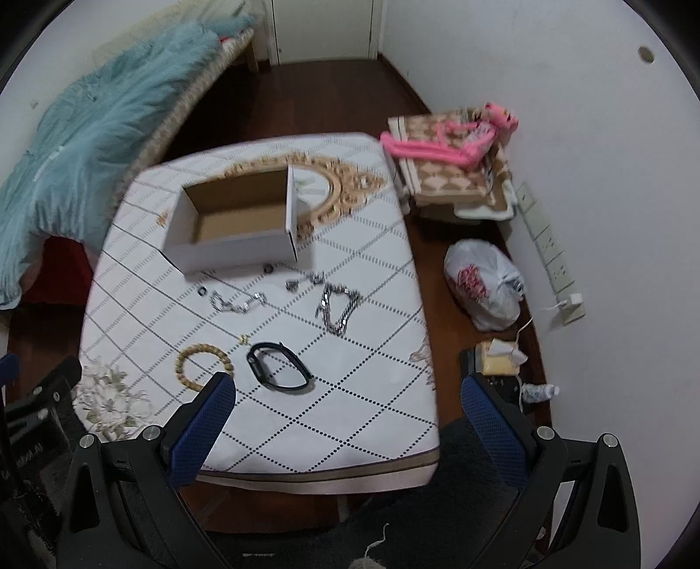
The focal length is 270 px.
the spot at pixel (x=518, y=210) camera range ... 71 centimeters
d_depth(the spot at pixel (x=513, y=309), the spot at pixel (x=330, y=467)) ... 44 centimeters
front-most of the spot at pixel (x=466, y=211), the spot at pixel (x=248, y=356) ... The spot at pixel (x=248, y=356)
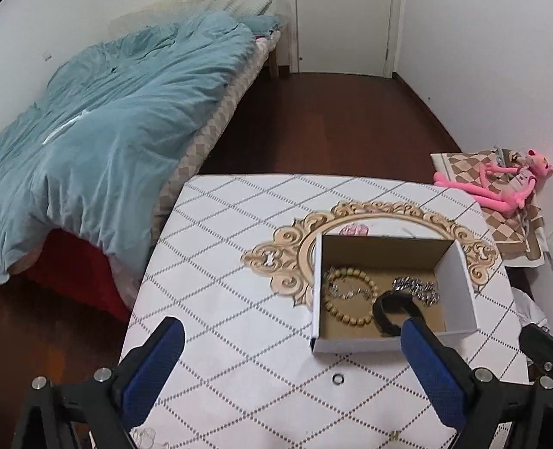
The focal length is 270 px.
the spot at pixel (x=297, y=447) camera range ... 20 centimeters
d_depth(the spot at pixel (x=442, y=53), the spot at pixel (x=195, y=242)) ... 72 centimeters
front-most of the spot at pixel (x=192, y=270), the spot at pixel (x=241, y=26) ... The spot at pixel (x=192, y=270)
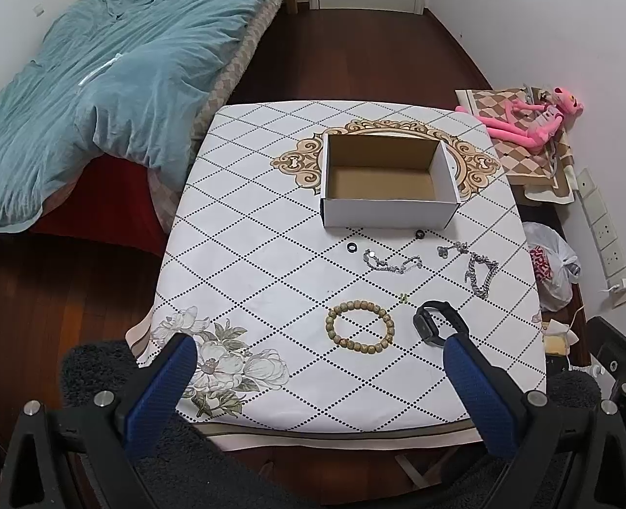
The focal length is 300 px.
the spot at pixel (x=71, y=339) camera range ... 79 centimeters
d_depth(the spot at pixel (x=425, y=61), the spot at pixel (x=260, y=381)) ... 105 centimeters
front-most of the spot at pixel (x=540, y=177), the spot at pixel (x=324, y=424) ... The spot at pixel (x=324, y=424)
